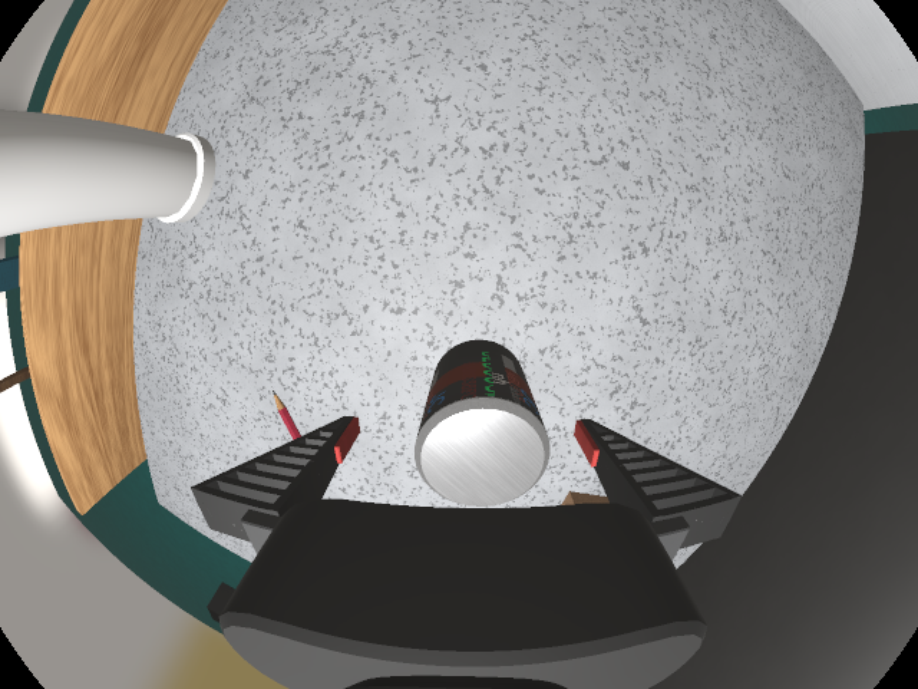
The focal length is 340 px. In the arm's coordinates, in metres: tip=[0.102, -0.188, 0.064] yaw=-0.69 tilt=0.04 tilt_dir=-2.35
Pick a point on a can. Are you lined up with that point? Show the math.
Can: at (481, 428)
Spot straight below the gripper: (467, 408)
Offset right in the picture ≈ 0.006 m
Offset up in the picture ≈ -0.011 m
Picture right, in the arm's axes = (cos(yaw), sin(yaw)) = (cos(-0.69), sin(-0.69)) = (0.771, -0.637)
Picture up, in the arm's axes = (-sin(yaw), cos(yaw)) = (0.637, 0.771)
Move = offset right · picture right + offset up · picture up = 0.006 · (0.771, -0.637) + (-0.011) · (0.637, 0.771) = (-0.002, -0.012) m
New position = tip + move = (0.102, -0.188) + (-0.002, -0.012) = (0.100, -0.200) m
Length of the move = √((-0.002)² + (-0.012)²) = 0.012 m
Lined up (within 0.02 m)? 0.012 < 0.02, so yes
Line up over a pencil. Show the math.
Pencil: at (287, 418)
Spot straight below the gripper: (467, 408)
Offset right in the picture ≈ -0.171 m
Offset up in the picture ≈ -0.075 m
Picture right, in the arm's axes = (cos(yaw), sin(yaw)) = (cos(-0.69), sin(-0.69)) = (0.771, -0.637)
Picture up, in the arm's axes = (-sin(yaw), cos(yaw)) = (0.637, 0.771)
Move = offset right · picture right + offset up · picture up = -0.171 · (0.771, -0.637) + (-0.075) · (0.637, 0.771) = (-0.180, 0.051) m
New position = tip + move = (0.102, -0.188) + (-0.180, 0.051) = (-0.078, -0.137) m
Length of the move = √((-0.180)² + 0.051²) = 0.187 m
Lined up before the move (within 0.02 m)? 0.187 ≥ 0.02, so no
